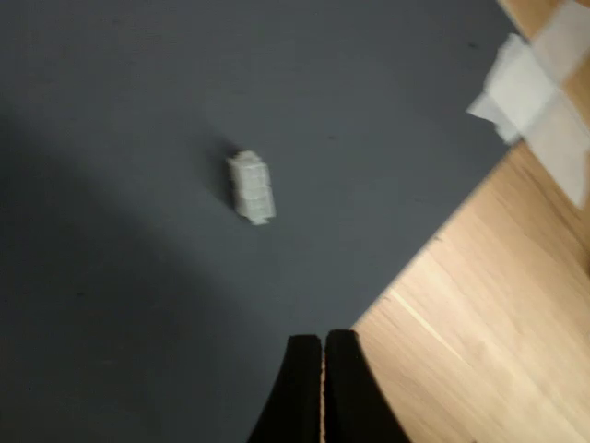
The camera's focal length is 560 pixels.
What distance is the white terminal from the camera at, in cm?
23.6 centimeters.
Along whichever side is longest, how long is the white terminal, in cm?
3.2 centimeters.
